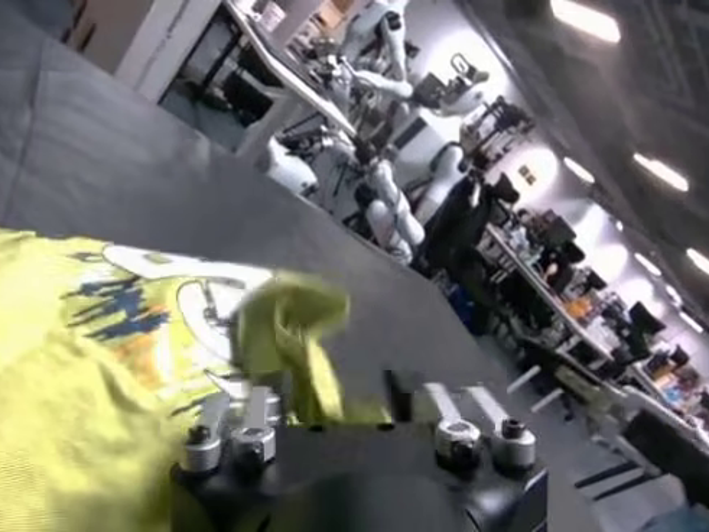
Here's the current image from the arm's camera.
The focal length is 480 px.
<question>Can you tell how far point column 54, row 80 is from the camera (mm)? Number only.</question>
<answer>380</answer>
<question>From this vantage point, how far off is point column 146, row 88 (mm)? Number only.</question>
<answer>1066</answer>
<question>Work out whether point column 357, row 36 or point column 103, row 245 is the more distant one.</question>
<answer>point column 357, row 36</answer>
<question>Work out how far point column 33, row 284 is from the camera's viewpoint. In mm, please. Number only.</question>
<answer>227</answer>
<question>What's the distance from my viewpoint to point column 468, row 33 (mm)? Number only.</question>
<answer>5450</answer>
